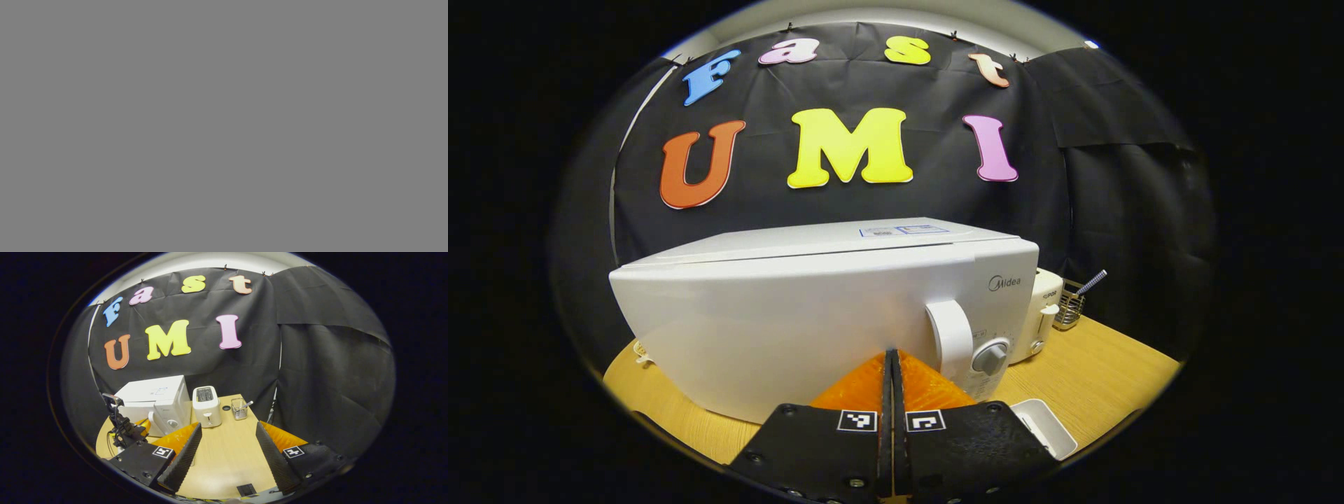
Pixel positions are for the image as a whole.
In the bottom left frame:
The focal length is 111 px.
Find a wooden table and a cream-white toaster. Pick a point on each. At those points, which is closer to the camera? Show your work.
Wooden table: pixel (227, 455), depth ≈ 36.7 cm
Cream-white toaster: pixel (206, 406), depth ≈ 48.2 cm
Depths: 36.7 < 48.2
Answer: wooden table
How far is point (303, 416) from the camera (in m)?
0.665
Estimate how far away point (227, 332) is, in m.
0.761
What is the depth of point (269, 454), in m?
0.080
